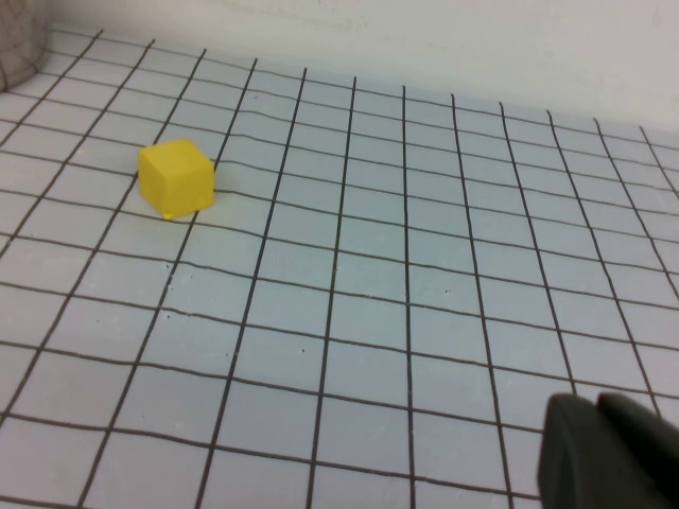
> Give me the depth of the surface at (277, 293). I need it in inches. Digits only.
16.1
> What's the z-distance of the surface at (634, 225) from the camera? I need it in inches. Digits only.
21.7
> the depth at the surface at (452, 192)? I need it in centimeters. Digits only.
53.5
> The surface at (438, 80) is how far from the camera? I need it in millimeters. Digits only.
674
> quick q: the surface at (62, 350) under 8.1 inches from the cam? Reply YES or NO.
NO
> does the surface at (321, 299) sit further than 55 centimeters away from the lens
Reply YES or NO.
NO
